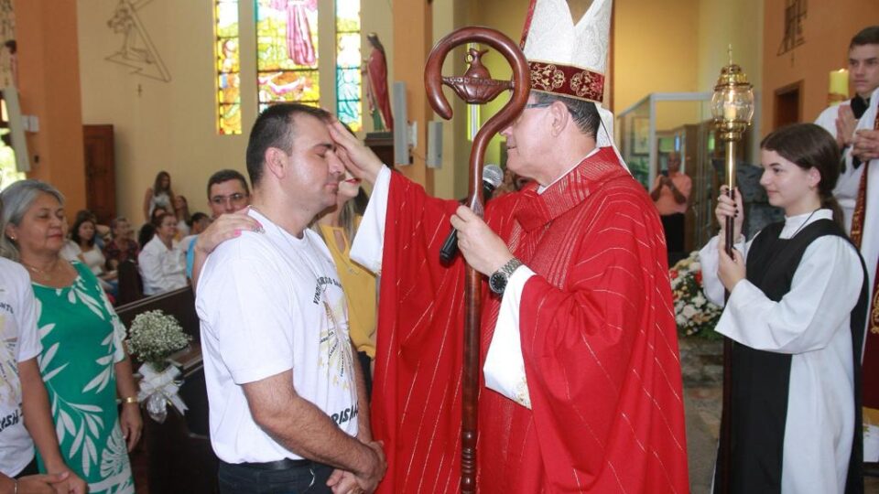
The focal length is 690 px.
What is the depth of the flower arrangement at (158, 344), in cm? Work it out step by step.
Opposite edges: (130, 323), (170, 363)
Physical size ≈ 23.4 cm
Apparent size = √((170 − 130)² + (363 − 323)²) = 57 px
Depth = focal length × physical size ÷ apparent size = 690 × 23.4 ÷ 57 = 283.3 cm
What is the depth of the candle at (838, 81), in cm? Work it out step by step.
Opposite edges: (842, 68), (842, 98)
Physical size ≈ 15.4 cm
Apparent size = 98 − 68 = 30 px
Depth = focal length × physical size ÷ apparent size = 690 × 15.4 ÷ 30 = 354.2 cm
